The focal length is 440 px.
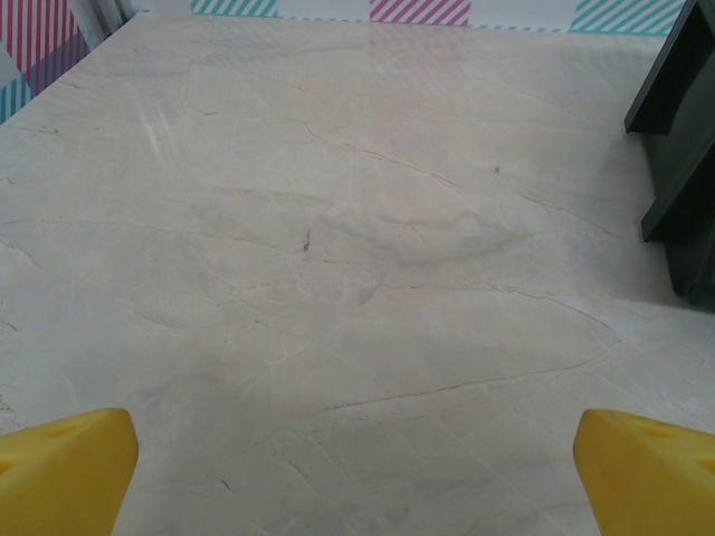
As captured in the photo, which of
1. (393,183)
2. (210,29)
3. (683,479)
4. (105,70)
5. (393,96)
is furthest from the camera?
(210,29)

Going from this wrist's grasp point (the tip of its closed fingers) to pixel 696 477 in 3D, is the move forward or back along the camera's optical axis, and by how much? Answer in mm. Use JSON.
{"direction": "back", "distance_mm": 30}

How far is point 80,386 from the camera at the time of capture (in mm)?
164

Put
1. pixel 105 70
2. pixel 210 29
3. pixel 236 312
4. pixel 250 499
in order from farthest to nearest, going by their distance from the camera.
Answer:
pixel 210 29 > pixel 105 70 > pixel 236 312 > pixel 250 499

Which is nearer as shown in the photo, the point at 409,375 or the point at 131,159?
the point at 409,375

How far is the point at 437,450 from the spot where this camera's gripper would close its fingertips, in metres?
0.066

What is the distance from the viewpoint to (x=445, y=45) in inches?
13.44

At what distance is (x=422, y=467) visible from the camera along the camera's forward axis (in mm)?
143

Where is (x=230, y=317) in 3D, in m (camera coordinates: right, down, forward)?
(-0.050, 0.020, 0.183)

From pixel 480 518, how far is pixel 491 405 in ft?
0.122

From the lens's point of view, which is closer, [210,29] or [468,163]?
[468,163]

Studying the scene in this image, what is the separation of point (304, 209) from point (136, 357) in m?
0.103

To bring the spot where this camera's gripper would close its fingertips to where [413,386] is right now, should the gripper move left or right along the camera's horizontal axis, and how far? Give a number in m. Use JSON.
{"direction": "right", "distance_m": 0.022}

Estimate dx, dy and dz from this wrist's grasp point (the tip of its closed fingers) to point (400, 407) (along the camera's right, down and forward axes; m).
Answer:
(0.017, 0.014, 0.064)

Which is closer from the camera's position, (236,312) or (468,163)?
(236,312)

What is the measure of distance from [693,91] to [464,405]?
0.185 meters

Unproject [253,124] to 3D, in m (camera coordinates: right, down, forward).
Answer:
(-0.062, -0.091, 0.275)

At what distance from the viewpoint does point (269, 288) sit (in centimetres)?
19.2

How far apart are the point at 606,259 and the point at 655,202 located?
35 mm

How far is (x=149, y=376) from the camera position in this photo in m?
0.166

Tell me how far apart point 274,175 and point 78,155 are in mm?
122

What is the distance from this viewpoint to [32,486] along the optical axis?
65 mm

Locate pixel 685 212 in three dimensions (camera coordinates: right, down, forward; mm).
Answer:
(140, -24, 182)

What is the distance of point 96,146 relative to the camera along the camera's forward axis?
0.869 feet

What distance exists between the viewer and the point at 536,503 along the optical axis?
13.6cm

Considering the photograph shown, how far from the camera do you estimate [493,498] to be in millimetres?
137

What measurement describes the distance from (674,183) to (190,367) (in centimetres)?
21.1
